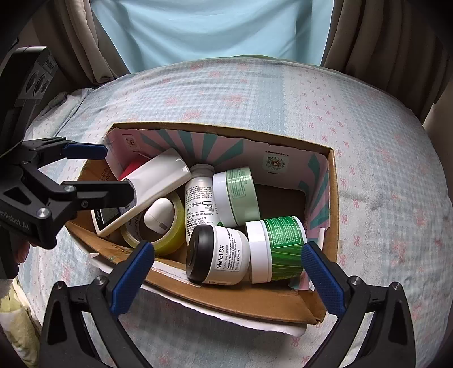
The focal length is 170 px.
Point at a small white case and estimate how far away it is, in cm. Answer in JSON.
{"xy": [158, 214], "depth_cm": 18.8}
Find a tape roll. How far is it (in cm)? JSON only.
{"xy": [172, 234], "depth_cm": 18.7}
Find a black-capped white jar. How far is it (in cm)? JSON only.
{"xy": [217, 255], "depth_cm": 13.4}
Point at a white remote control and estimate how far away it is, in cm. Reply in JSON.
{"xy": [154, 175], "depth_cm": 20.2}
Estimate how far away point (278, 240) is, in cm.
14.7
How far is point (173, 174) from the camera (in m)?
0.202
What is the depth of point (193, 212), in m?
0.187
